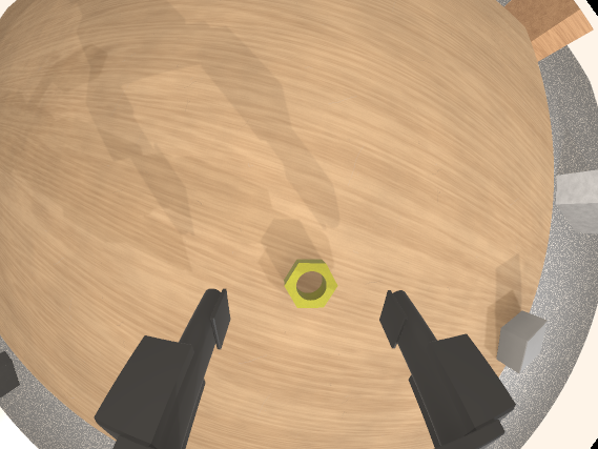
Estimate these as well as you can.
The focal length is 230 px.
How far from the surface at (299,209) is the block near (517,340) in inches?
around 9.2 in
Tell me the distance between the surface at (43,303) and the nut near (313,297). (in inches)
around 10.2 in
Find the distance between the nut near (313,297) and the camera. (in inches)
around 5.1 in
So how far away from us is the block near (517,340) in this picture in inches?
around 5.1 in
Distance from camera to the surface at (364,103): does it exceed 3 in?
yes
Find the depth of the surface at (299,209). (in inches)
around 5.4 in
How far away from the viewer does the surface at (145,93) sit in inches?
around 5.0 in
